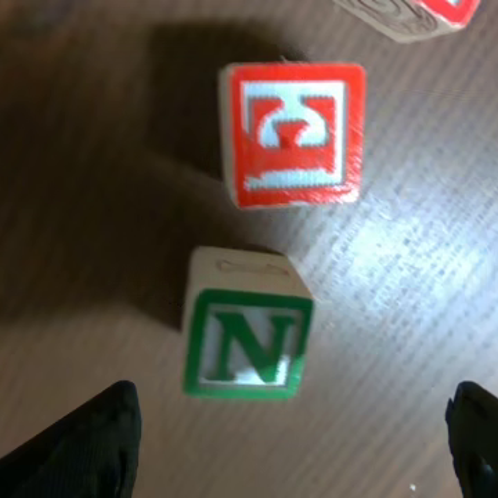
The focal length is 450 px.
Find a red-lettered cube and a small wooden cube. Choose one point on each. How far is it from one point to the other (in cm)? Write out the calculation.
Red-lettered cube: at (292, 103), depth: about 9.4 cm
Small wooden cube: at (249, 305), depth: about 10.6 cm
Difference in the image plane: about 4.5 cm
Depth difference = 10.6 - 9.4 = 1.2 cm
Straight-line distance = sqrt(difference in the image plane^2 + depth difference^2) = sqrt(4.5^2 + 1.2^2) = 4.7 cm
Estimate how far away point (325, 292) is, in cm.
14.4
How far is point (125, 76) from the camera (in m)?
0.11
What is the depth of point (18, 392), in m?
0.13
